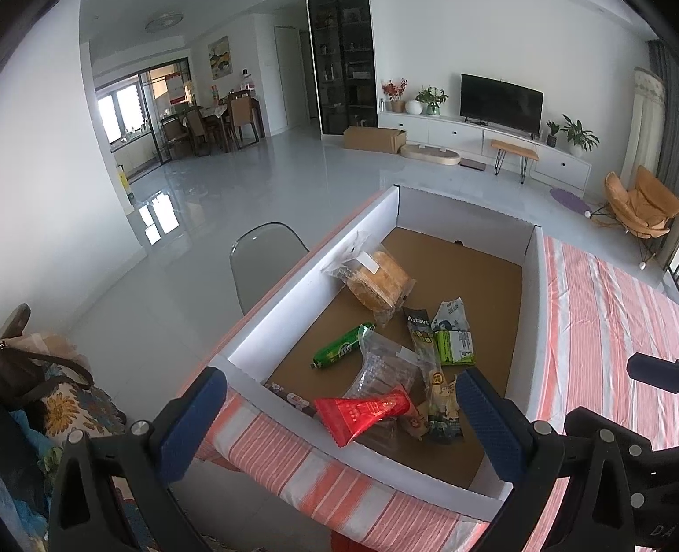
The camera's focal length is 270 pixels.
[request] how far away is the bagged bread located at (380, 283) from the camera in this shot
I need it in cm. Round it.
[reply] About 42cm
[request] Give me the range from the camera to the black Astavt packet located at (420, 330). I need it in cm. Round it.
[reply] About 38cm
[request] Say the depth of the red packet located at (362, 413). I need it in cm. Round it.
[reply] About 21cm
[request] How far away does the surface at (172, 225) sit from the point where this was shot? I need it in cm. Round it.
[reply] About 222cm
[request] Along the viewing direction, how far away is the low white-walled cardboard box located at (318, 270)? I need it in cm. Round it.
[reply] About 41cm
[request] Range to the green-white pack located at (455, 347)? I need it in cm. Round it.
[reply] About 35cm
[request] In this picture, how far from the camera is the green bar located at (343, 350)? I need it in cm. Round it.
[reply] About 37cm
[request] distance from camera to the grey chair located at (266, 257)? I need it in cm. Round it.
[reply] About 98cm
